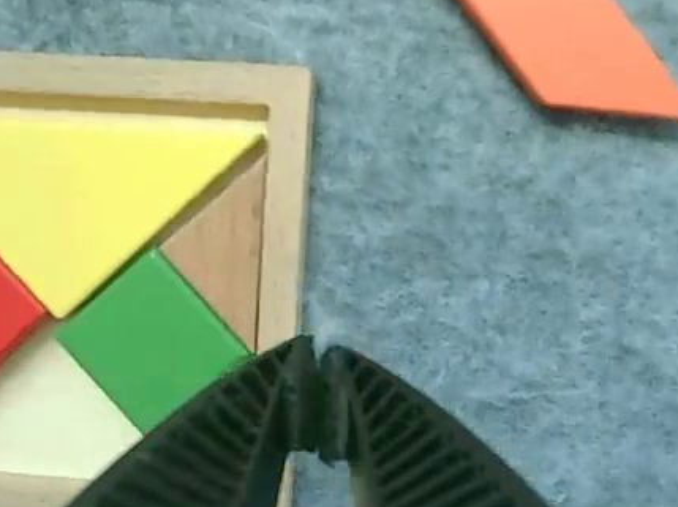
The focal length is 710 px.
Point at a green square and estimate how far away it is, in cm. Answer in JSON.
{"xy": [152, 338], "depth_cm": 17.5}
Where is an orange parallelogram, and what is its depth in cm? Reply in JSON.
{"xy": [557, 22], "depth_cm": 15.8}
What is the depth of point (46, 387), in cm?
18.8
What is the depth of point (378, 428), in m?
0.105
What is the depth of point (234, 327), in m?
0.174
